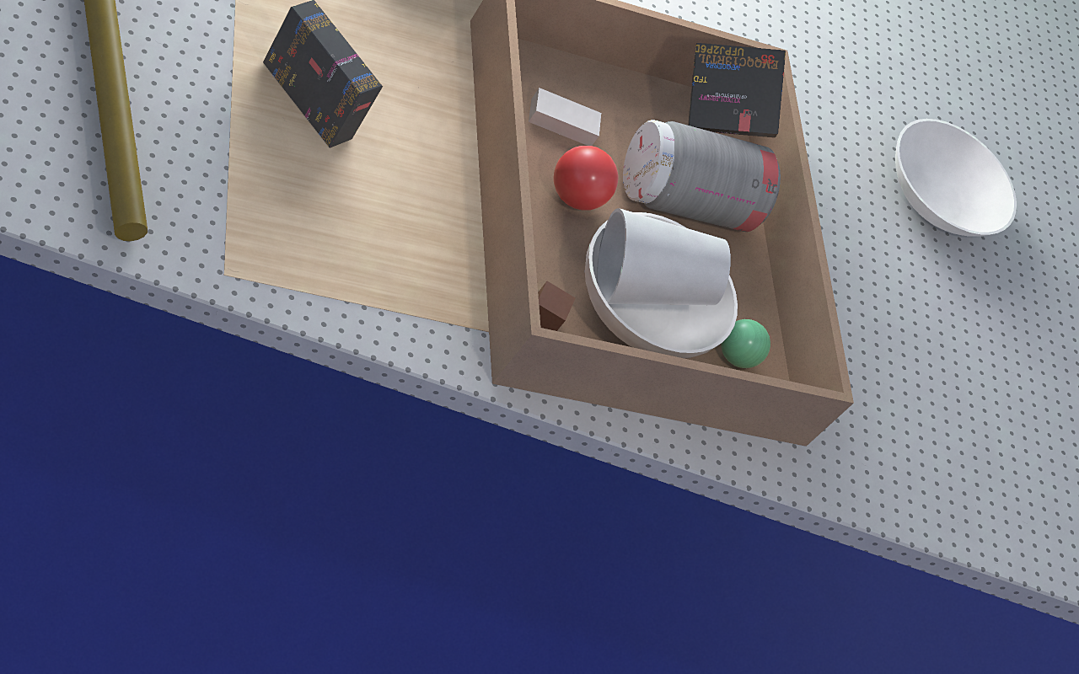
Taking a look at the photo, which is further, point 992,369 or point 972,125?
point 972,125

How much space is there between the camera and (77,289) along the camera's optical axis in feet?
6.958

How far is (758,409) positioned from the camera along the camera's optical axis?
5.150ft

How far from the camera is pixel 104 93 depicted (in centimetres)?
146.9

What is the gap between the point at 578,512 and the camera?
2262mm

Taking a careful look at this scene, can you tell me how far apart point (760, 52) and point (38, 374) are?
2.884 ft

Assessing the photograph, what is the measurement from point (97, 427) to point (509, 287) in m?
0.707

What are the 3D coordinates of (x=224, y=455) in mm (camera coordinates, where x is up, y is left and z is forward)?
(-132, 352, 2087)

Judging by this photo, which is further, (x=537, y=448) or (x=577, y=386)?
(x=537, y=448)

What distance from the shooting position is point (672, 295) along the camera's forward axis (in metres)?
1.553

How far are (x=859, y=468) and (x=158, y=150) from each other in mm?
659

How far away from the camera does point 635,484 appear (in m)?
2.326

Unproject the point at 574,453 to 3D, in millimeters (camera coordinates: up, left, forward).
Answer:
(-144, -43, 2309)

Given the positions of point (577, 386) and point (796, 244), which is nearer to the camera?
point (577, 386)

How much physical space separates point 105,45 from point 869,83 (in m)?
0.831

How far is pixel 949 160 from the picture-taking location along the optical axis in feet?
6.296

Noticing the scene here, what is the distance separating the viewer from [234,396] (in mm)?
2136
